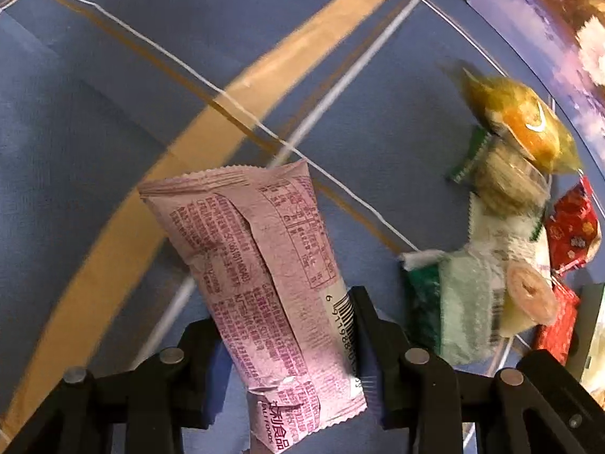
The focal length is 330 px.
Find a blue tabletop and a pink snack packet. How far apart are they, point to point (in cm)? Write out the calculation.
Blue tabletop: at (52, 112), depth ≈ 13.0 cm
Pink snack packet: at (260, 272), depth ≈ 9.3 cm
Offset across the image ≈ 13.2 cm
Depth offset = 13.0 − 9.3 = 3.7 cm
Straight-line distance = √(offset across the image² + depth offset²) = √(13.2² + 3.7²) = 13.7 cm
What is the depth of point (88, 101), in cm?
13.7
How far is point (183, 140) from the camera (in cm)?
14.7
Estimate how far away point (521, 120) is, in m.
0.183
